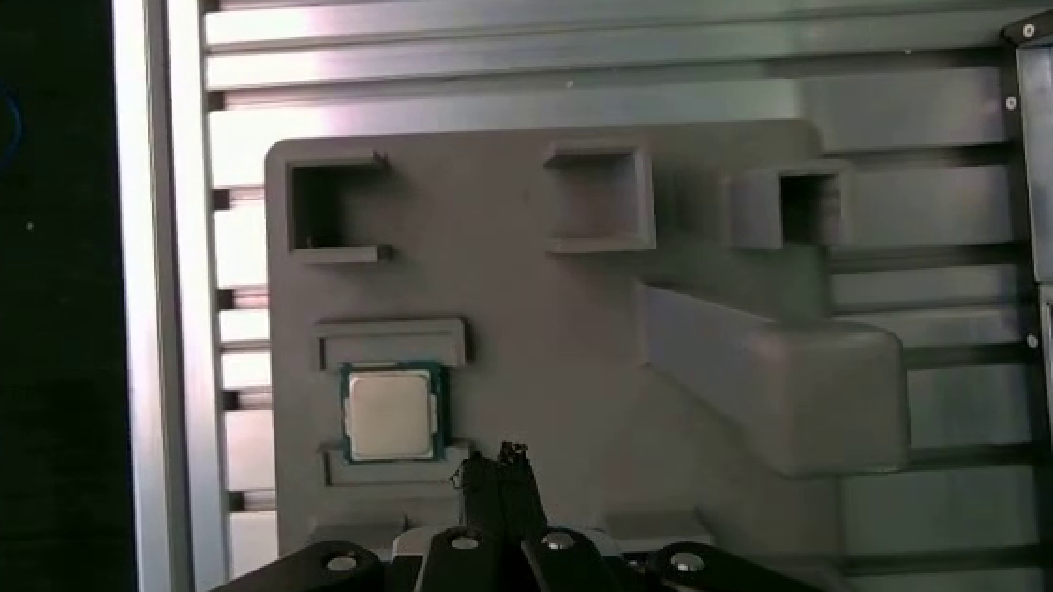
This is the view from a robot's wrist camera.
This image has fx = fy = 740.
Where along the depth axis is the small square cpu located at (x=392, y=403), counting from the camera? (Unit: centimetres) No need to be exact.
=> Maybe 27cm.
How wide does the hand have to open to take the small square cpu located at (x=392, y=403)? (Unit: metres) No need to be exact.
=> Somewhere near 0.04m.
